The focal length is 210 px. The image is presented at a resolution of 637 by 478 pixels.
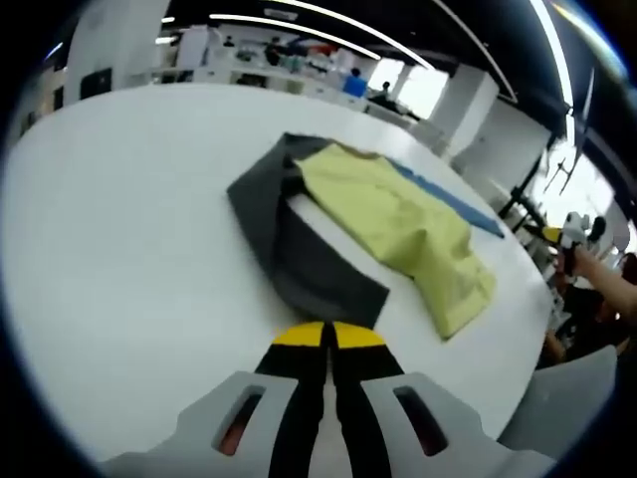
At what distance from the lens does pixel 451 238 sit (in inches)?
9.62

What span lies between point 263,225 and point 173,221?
90mm

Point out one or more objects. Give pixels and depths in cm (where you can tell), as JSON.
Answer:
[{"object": "grey sleeve", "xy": [299, 264], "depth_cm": 15.1}, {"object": "garment", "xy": [368, 225], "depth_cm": 24.0}, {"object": "thin blue strip", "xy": [450, 200]}, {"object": "white bench", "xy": [118, 239]}]

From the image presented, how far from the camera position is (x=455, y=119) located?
300.9 centimetres

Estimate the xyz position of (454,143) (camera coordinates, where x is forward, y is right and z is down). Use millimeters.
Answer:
(3229, 2427, -1713)

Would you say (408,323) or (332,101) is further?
(332,101)

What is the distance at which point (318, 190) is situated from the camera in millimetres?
247

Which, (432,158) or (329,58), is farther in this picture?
(329,58)

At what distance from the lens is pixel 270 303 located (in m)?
0.142

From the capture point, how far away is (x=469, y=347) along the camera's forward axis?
16.3cm

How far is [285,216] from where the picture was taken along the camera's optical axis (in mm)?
179

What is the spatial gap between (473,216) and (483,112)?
4.330m

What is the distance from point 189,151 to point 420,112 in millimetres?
5372

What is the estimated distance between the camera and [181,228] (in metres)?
0.154

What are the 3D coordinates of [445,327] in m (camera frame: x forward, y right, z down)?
(0.165, 0.114, 0.089)

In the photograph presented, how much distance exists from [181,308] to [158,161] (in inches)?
8.30

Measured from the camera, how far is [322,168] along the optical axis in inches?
11.71
